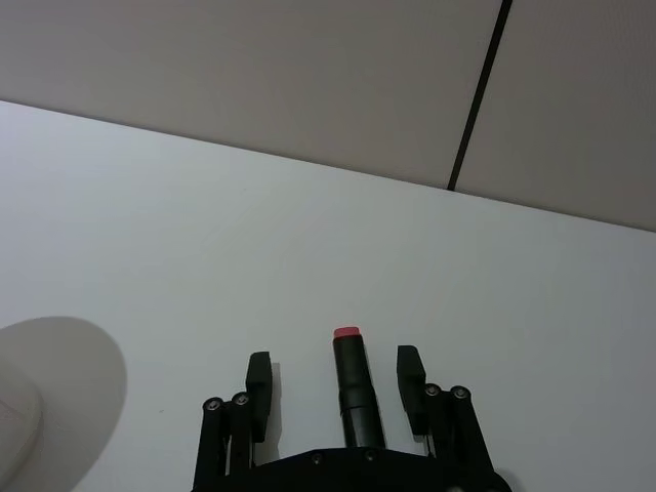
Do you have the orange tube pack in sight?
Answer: no
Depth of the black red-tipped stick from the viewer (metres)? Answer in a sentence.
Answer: I'd say 0.16 metres.
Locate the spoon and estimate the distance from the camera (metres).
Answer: There isn't a spoon in this view.
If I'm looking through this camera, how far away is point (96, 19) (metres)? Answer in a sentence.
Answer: Its depth is about 0.26 metres.
